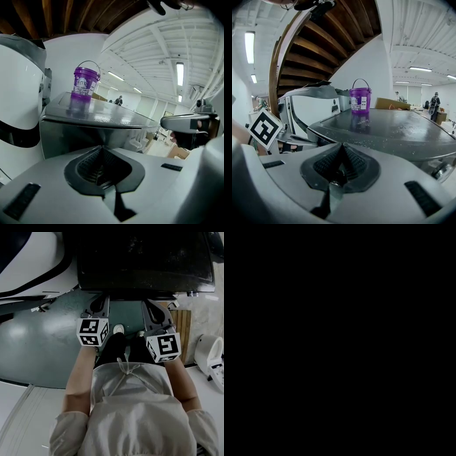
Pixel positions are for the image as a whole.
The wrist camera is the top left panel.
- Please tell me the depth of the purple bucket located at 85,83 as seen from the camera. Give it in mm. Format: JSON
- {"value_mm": 327}
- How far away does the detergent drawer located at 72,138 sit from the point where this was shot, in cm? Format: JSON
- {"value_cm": 8.1}
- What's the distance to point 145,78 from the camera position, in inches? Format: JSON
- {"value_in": 127.2}
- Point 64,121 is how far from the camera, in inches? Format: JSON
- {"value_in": 2.8}
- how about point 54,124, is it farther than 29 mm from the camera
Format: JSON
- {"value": true}
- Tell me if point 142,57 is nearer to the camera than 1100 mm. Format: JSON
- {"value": false}
